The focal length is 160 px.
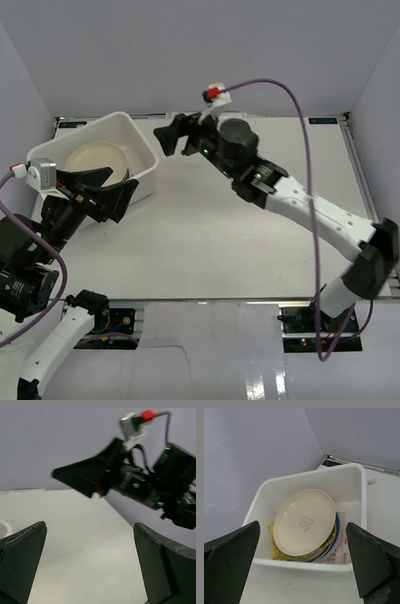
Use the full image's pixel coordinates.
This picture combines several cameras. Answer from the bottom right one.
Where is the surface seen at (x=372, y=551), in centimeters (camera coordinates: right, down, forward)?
(4.1, 2.6, 9.0)

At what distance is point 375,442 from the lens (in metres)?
0.530

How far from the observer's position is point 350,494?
1.642ft

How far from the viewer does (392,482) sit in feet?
1.694

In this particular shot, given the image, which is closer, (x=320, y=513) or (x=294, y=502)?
(x=320, y=513)

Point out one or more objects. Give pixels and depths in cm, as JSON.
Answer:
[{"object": "yellow woven plate", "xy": [273, 549], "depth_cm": 51.6}, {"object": "blue plate", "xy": [337, 524], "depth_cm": 43.9}, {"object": "pink plate", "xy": [338, 542], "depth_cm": 42.3}]

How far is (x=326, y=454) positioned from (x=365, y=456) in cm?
21.3

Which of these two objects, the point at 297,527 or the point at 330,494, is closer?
the point at 297,527

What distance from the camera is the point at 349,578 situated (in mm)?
414

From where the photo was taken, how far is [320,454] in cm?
77.7

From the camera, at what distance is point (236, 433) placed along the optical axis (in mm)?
511

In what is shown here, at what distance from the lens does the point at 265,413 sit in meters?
0.542

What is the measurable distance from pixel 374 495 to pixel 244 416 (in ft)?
1.600

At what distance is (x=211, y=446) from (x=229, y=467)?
0.258 feet

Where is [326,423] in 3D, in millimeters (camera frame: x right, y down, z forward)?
(94, -317, 611)

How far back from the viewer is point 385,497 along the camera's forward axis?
0.498 m

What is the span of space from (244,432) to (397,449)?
49.4 cm

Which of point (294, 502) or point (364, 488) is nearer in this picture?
point (364, 488)
